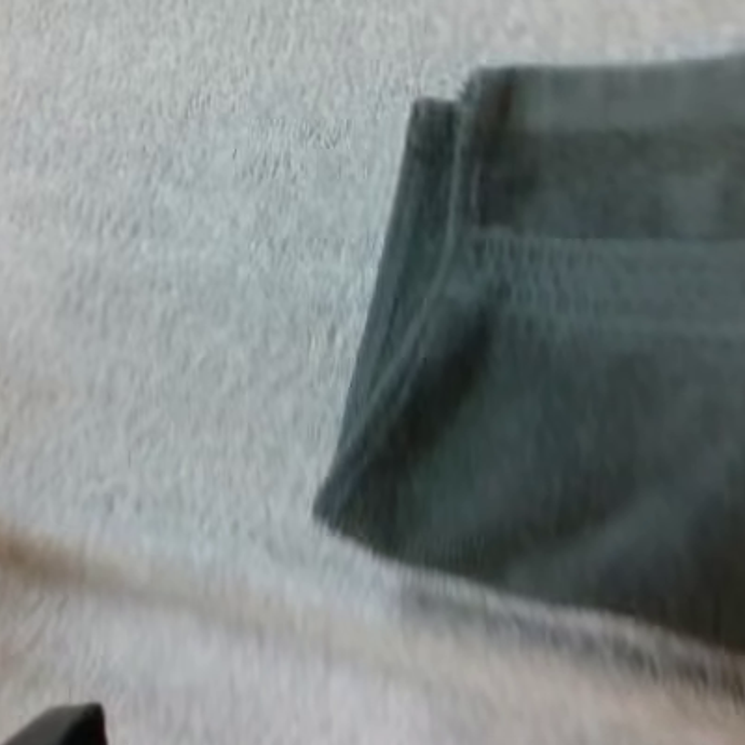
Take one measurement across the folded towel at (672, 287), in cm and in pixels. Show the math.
Actual size ≈ 16.1 cm
Opposite edges: (593, 607), (730, 56)
Size in pixels = √((730 − 593)² + (607 − 56)²) = 568 px
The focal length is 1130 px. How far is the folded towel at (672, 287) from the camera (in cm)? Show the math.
Distance from the camera = focal length × actual size ÷ size in pixels = 1130 × 16.1 ÷ 568 = 32.0 cm
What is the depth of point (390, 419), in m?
0.36
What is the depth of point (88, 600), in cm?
41.2
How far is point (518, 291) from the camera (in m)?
0.35
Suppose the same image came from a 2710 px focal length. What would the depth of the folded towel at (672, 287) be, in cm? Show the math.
Distance from the camera = focal length × actual size ÷ size in pixels = 2710 × 16.1 ÷ 568 = 76.8 cm
